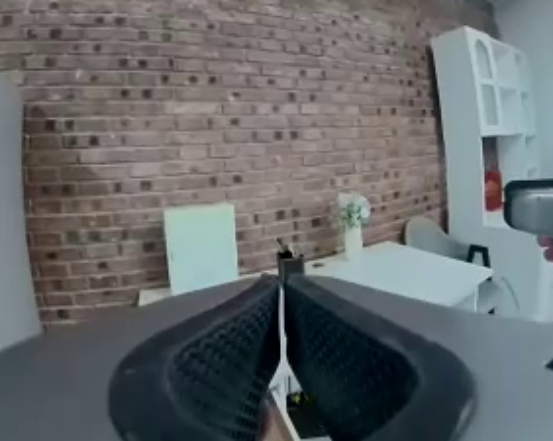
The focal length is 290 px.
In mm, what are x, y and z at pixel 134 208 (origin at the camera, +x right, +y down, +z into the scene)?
(-524, -26, 1050)

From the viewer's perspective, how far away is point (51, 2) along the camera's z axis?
74.3cm

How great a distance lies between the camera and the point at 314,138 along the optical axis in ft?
4.30

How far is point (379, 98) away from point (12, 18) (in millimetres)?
1722

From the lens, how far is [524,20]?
170.6 cm

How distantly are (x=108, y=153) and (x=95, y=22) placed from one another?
0.51 meters

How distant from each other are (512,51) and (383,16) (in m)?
1.09

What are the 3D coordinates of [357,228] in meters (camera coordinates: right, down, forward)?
(0.344, 0.040, 1.266)

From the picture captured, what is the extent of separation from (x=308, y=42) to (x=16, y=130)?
1.25 m

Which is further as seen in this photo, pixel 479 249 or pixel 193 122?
pixel 479 249

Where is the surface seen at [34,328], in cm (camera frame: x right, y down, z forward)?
(-79.3, 41.0, 85.4)

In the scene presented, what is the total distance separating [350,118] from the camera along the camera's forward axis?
137.4cm

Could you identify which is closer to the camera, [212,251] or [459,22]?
[212,251]

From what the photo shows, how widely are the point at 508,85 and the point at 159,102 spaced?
6.841 ft

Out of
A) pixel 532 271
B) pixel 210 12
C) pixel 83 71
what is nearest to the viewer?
pixel 83 71

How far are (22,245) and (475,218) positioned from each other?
6.783ft

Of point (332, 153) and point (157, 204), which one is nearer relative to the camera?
point (157, 204)

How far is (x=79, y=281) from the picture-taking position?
3.327ft

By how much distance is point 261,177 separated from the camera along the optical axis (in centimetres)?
123.7

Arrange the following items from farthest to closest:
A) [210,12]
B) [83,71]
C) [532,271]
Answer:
[532,271], [210,12], [83,71]

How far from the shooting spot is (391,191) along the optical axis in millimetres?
1562

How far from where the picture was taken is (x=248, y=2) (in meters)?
1.05

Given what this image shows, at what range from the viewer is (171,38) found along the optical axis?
96.5 cm
